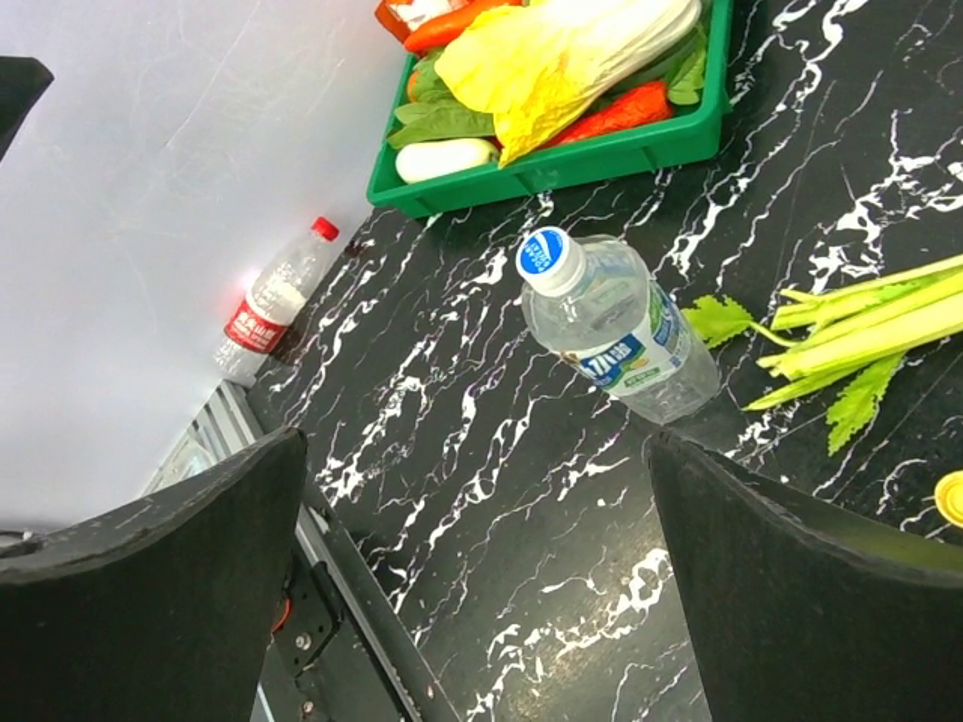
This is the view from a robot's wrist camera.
If the robot exchanged the positions of the red cap at (322, 226) and the bottle at (596, 309), would the bottle at (596, 309) appear on the left or right of the red cap at (322, 226)?
A) right B) left
B)
Going left to right through the image, is the red cap at (322, 226) the first of the bottle at (596, 309) and the red cap at (322, 226) you would count?
A) no B) yes
B)
In a depth map from this camera where larger values mean farther, would the red cap at (322, 226) have a smaller value than the bottle at (596, 309)?
A) no B) yes
A)
